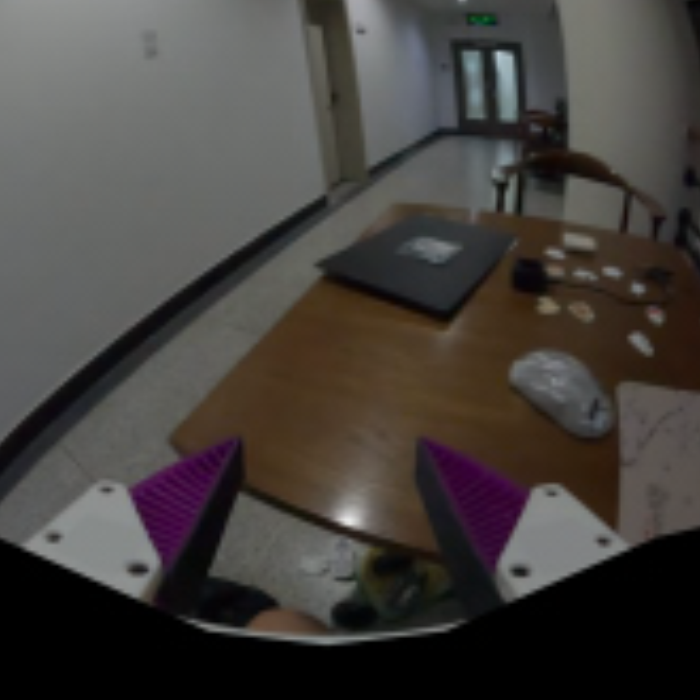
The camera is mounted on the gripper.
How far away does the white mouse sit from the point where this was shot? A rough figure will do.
around 0.3 m
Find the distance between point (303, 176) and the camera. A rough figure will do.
around 2.8 m
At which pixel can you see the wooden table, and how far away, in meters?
(362, 379), 0.4 m
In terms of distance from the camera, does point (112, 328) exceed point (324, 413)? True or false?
true
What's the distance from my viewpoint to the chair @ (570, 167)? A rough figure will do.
around 1.1 m
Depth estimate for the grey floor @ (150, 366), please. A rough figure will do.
around 1.7 m
